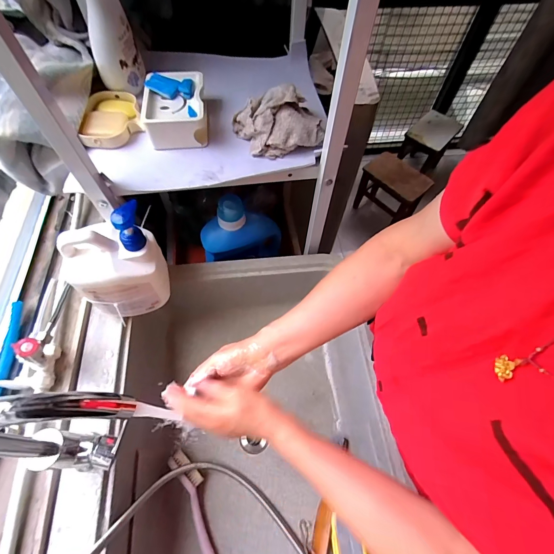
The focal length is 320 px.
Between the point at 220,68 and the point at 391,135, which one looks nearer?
the point at 220,68

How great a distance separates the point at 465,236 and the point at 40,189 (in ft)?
2.144

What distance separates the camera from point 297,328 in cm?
41.8

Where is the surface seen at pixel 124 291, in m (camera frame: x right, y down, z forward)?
(-0.258, 0.025, 0.537)

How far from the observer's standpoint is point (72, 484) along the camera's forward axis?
48.5 cm

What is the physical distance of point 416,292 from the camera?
301 millimetres

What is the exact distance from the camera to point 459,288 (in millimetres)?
254

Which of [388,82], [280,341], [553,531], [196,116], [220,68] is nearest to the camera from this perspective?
[553,531]

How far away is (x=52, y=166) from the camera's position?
54.3 cm

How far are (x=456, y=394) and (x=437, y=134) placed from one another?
1.818 meters

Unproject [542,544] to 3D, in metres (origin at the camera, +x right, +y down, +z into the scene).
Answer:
(0.163, 0.164, 0.194)

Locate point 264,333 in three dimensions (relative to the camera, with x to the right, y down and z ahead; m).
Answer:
(-0.018, 0.078, 0.437)

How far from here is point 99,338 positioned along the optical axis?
1.989ft

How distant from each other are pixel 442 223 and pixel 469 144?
2.121 metres

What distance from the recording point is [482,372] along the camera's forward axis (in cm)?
24.0

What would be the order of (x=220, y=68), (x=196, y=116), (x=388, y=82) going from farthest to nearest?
(x=388, y=82) > (x=220, y=68) > (x=196, y=116)

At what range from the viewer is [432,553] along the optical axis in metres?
0.293

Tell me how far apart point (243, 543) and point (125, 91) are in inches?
35.06

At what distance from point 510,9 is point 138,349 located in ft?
7.147

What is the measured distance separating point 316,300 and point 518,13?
205.2cm

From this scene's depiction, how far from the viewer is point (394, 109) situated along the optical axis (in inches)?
72.21

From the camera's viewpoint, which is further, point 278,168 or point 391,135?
point 391,135

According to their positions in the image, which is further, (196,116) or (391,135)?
(391,135)
